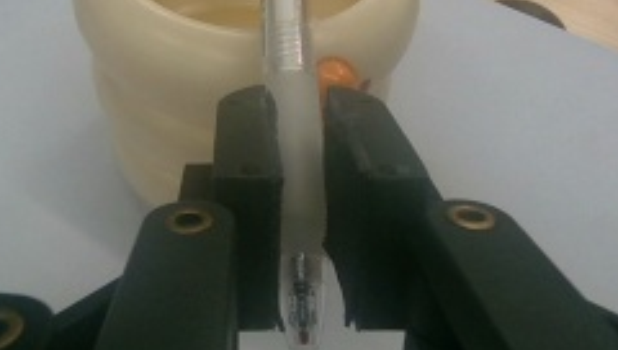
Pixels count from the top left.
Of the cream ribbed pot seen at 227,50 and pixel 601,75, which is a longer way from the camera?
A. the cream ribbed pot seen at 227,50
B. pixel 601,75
B
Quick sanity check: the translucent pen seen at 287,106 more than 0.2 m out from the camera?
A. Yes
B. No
B
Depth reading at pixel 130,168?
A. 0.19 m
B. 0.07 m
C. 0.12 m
A
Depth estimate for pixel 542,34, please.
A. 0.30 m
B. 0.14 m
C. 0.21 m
A
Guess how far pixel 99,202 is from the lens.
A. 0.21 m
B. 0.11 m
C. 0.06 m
A
